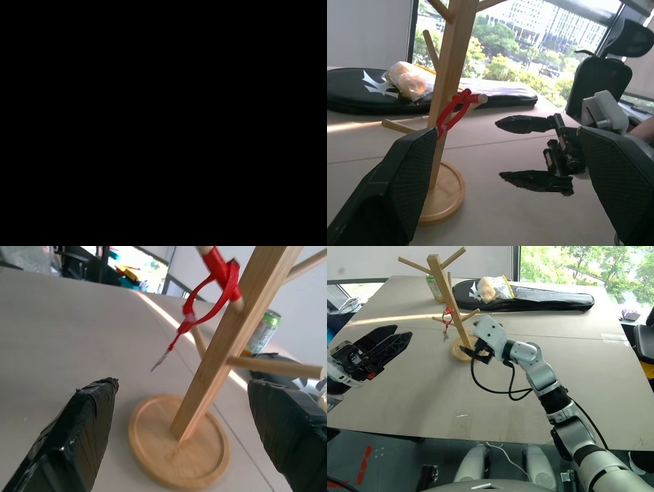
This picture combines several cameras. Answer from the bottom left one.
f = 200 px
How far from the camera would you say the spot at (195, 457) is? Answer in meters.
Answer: 0.209 meters.
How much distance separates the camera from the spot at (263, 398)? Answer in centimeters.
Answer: 8.7 centimeters.
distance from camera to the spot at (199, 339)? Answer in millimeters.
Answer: 194 millimeters.
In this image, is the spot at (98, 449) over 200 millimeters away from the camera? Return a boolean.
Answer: False
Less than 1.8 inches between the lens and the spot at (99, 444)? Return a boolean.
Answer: False
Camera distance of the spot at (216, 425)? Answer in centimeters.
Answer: 25.4 centimeters.
